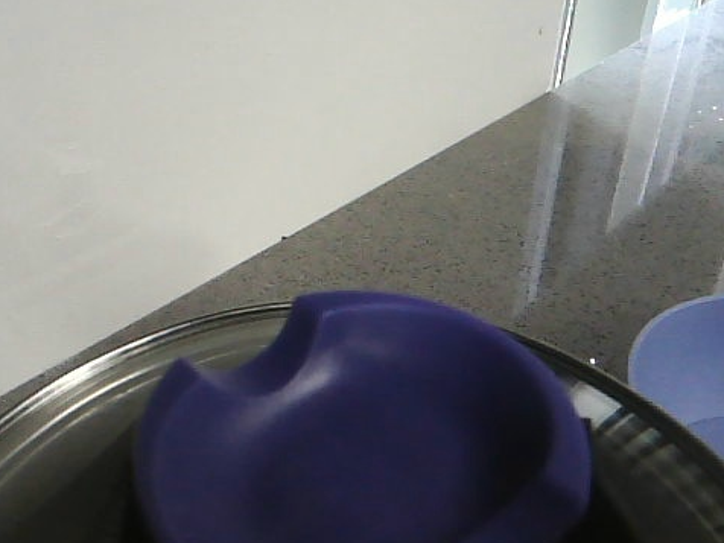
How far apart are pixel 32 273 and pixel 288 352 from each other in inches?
11.36

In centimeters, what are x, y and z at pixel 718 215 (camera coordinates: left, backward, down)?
(-25.5, -53.9, -4.0)

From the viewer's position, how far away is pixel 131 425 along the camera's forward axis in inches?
4.21

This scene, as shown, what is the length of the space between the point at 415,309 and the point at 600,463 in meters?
0.038

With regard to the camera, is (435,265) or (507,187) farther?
(507,187)

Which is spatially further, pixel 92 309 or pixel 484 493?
pixel 92 309

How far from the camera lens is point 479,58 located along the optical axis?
1.970 ft

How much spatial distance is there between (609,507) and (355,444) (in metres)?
0.035

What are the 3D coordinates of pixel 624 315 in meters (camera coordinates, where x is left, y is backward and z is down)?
(-0.154, -0.443, 0.026)

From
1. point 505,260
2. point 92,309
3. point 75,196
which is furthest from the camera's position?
point 505,260

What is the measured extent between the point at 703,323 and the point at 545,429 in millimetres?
270

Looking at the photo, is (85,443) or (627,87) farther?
(627,87)

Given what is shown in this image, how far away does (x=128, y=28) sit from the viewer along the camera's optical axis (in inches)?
13.90

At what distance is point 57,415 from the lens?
16.6 centimetres

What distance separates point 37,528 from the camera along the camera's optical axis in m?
0.079

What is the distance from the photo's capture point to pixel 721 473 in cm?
16.3

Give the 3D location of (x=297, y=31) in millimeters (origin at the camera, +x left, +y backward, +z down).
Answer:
(38, -435, -140)

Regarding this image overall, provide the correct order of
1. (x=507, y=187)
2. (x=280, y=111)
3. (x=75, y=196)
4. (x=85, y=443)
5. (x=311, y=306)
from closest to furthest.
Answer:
(x=85, y=443), (x=311, y=306), (x=75, y=196), (x=280, y=111), (x=507, y=187)

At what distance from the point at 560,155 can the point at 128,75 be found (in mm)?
369

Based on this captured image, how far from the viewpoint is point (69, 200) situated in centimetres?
36.5

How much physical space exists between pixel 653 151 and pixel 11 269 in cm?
49.4

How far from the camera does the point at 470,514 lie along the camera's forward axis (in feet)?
0.335

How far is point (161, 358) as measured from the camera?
183 mm
